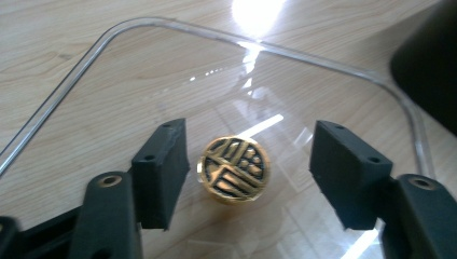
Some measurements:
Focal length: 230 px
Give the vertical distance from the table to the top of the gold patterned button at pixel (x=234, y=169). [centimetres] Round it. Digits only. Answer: 3
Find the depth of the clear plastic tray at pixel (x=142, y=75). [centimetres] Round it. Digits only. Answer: 17
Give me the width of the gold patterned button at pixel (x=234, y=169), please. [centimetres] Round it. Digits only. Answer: 3
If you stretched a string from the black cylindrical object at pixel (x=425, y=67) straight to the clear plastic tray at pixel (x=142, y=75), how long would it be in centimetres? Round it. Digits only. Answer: 21
